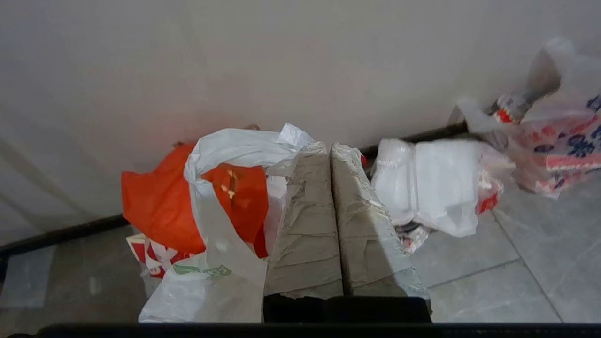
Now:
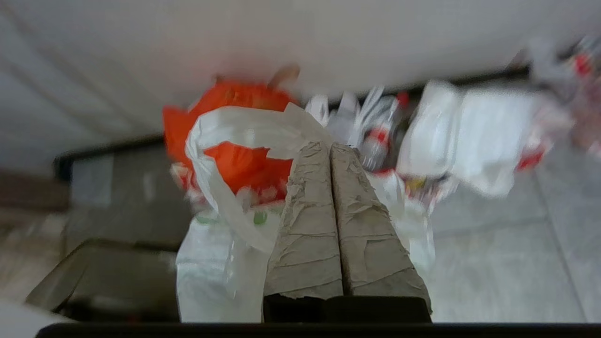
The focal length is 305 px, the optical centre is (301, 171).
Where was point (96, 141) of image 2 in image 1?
[42, 226]
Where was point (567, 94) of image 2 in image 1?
[501, 144]
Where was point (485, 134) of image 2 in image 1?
[441, 179]
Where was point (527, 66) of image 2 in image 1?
[463, 124]
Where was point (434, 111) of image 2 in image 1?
[391, 164]
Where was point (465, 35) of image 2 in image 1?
[403, 96]
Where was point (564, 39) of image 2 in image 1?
[485, 98]
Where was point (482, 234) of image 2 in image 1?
[463, 283]
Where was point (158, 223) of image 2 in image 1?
[107, 316]
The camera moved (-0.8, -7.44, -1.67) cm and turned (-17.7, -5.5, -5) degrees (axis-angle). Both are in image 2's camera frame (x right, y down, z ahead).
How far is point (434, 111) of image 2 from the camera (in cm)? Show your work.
Same point in image 1: (391, 164)
Lens distortion: small
Without the rotation = (391, 164) rotated by (17.7, 5.5, 5) degrees = (435, 74)
Shift in y = 74 - 111 = -37 px
Pixels from centre = 74 - 171 = -97 px
Depth = (focal length * move down - pixels from centre * move ahead) / shift = (305 * (-7.44) - (-97) * (-1.67)) / (-37) = (-2269.2 - 161.99) / (-37) = -2431.19 / (-37) = 65.7 cm
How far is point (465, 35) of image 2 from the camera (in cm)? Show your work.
Same point in image 1: (403, 96)
Lens distortion: small
Without the rotation = (403, 96) rotated by (17.7, 5.5, 5) degrees = (466, -9)
Shift in y = -9 - 35 = -44 px
Pixels from centre = -9 - 171 = -180 px
Depth = (focal length * move down - pixels from centre * move ahead) / shift = (305 * (-7.44) - (-180) * (-1.67)) / (-44) = (-2269.2 - 300.6) / (-44) = -2569.8 / (-44) = 58.4 cm
